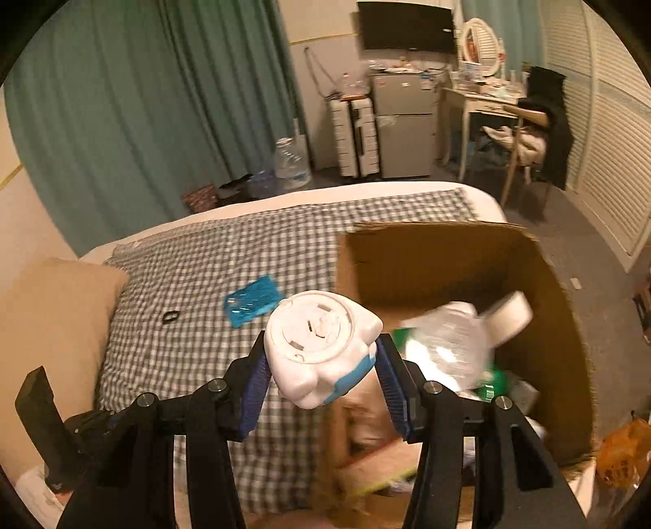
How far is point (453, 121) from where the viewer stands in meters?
1.478

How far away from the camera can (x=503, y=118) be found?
1.158m

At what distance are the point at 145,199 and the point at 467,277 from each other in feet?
5.387

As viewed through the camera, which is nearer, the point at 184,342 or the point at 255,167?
the point at 184,342

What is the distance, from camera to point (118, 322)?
446 mm

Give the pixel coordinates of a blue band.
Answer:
(353, 378)

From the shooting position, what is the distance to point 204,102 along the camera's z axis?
5.259 feet

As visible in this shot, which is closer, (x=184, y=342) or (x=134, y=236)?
(x=184, y=342)

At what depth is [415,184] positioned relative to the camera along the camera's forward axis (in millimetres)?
546

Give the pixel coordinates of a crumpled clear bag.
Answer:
(448,350)

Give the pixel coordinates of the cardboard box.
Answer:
[549,326]

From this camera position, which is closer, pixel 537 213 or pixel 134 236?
pixel 134 236

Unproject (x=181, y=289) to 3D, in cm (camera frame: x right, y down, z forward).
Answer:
(-30.8, 3.5, 47.3)

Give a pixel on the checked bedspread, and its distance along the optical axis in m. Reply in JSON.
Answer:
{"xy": [195, 346], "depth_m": 0.377}

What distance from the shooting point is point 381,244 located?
10.83 inches

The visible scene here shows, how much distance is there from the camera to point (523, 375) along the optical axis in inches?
8.71

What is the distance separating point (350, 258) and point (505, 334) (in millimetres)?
205

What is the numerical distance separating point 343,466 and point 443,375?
126 millimetres

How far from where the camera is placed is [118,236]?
3.297 ft

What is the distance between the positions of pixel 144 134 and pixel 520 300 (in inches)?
73.74

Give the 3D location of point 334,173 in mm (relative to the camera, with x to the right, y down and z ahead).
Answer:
(72, -810, 1934)
